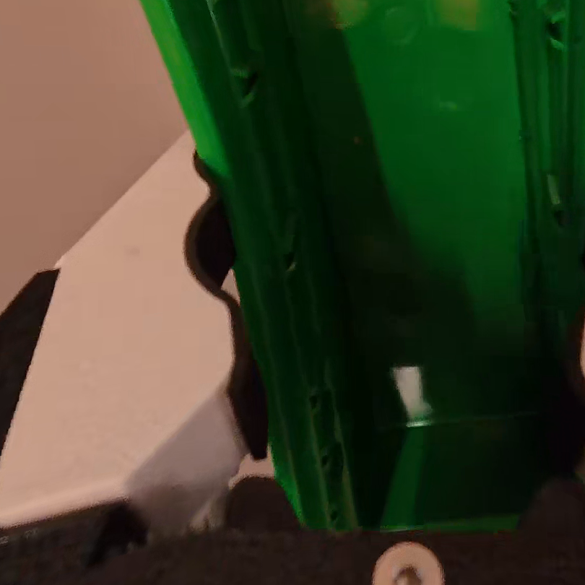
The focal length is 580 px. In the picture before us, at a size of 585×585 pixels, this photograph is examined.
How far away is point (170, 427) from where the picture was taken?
7.4cm

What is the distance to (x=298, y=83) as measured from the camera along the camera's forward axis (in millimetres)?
178

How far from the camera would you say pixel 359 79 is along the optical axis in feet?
0.585

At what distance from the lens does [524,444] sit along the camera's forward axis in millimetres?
224

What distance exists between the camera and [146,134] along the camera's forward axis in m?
0.372

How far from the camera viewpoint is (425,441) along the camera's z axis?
23.9 cm

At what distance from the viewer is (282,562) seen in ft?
0.190
